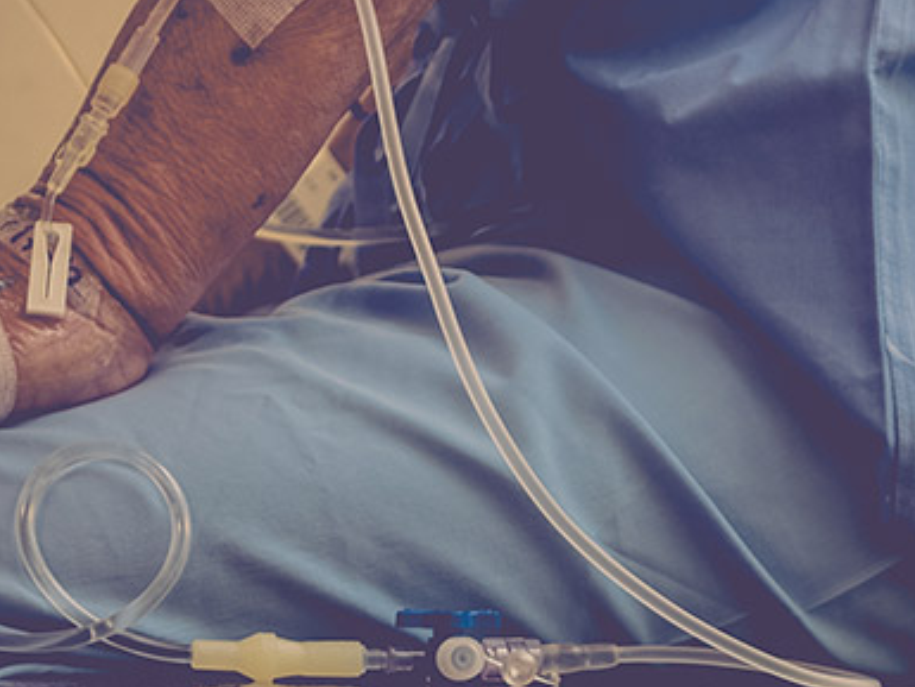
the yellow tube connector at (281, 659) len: 54 millimetres
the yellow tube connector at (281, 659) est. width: 13 millimetres
